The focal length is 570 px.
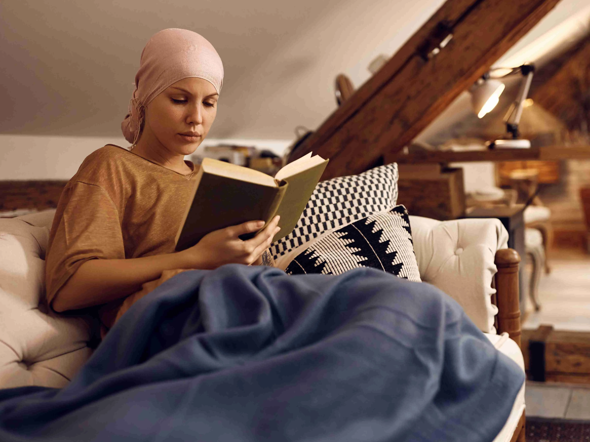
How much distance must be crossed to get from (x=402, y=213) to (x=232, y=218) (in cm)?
57

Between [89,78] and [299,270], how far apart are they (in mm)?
1246

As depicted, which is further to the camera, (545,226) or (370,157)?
(545,226)

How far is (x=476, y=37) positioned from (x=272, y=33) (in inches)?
33.7

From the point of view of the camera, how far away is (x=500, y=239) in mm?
1492

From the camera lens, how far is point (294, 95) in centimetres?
331

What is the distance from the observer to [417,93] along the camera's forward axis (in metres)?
2.27

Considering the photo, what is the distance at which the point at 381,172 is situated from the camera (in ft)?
5.16

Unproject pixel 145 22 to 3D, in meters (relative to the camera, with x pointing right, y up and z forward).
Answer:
(-0.51, 0.67, 1.97)

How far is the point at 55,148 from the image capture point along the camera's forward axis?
7.60 ft

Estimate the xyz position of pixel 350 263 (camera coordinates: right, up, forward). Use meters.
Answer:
(0.13, -0.09, 1.29)

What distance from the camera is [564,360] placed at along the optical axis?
1.91 meters

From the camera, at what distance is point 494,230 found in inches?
57.3

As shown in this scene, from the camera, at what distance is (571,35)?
17.0 ft

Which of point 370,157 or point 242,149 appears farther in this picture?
point 242,149

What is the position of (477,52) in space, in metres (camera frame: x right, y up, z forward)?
(0.69, 0.64, 2.16)

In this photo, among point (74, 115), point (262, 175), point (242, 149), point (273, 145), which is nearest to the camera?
point (262, 175)

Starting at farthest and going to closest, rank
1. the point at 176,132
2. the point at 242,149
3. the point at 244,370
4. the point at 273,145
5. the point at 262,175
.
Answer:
the point at 273,145, the point at 242,149, the point at 176,132, the point at 262,175, the point at 244,370

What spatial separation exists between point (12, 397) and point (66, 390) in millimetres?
140

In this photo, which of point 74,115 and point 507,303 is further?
point 74,115

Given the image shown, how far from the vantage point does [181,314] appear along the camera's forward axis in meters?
0.92

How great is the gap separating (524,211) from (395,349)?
242cm

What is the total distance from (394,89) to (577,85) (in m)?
3.96
